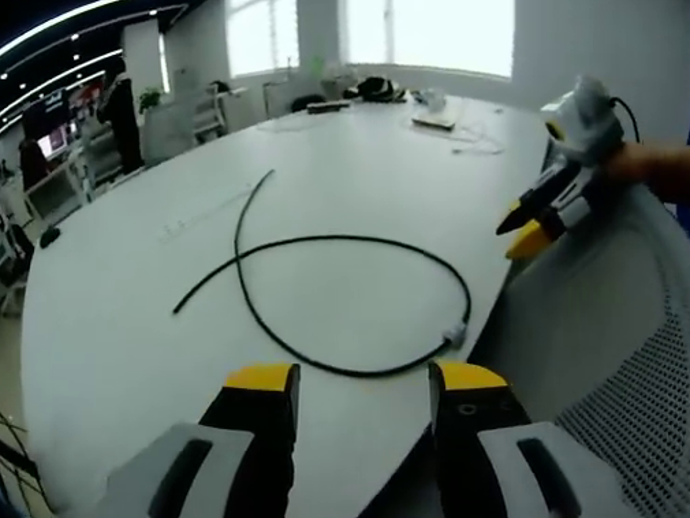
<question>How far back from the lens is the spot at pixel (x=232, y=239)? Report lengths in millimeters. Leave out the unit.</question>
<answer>499</answer>
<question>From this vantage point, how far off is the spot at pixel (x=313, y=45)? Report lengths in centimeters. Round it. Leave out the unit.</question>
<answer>245</answer>
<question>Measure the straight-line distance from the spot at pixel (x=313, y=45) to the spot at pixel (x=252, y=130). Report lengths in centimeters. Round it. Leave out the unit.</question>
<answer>217</answer>
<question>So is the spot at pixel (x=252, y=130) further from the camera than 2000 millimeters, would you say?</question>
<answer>No.</answer>
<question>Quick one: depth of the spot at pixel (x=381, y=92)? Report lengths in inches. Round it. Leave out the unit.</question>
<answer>54</answer>
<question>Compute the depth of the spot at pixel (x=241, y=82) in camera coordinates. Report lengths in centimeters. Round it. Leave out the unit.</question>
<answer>338</answer>
